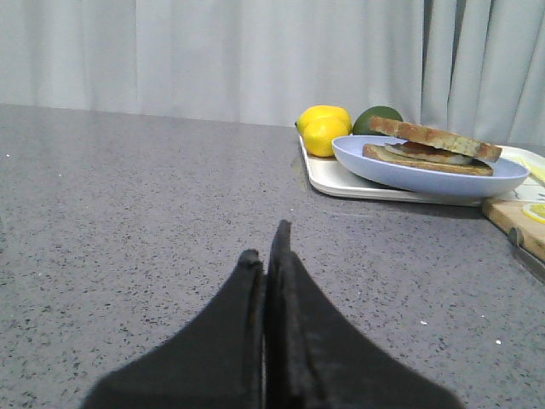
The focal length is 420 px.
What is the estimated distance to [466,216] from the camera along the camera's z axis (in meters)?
0.442

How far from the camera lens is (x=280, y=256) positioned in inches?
4.49

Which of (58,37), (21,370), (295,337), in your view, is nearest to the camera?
(295,337)

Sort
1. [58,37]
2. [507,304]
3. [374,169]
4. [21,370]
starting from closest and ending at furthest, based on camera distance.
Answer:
1. [21,370]
2. [507,304]
3. [374,169]
4. [58,37]

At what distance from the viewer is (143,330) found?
239mm

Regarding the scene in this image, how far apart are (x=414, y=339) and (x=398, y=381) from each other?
21.3 centimetres

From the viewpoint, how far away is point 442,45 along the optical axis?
0.739 meters

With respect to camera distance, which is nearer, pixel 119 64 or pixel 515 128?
pixel 119 64

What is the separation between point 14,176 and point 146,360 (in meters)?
0.453

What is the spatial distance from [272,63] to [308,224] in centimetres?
44.8

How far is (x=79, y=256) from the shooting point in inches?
12.03

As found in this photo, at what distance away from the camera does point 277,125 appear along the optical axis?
2.613 feet

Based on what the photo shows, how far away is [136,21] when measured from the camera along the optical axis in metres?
0.712

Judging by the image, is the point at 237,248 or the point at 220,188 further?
the point at 220,188

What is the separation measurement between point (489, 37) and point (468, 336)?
667mm

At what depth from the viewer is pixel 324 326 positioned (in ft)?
0.260

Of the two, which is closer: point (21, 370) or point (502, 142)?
point (21, 370)

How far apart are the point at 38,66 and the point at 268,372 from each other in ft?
2.648

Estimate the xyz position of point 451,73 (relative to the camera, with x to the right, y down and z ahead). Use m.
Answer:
(0.328, -0.205, 0.773)

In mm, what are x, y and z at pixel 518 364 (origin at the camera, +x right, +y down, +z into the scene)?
(142, 103, 243)

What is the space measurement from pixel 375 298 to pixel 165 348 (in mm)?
245

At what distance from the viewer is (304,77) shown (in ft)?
2.504

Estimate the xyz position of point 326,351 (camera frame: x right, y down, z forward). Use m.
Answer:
(0.009, 0.028, 0.070)
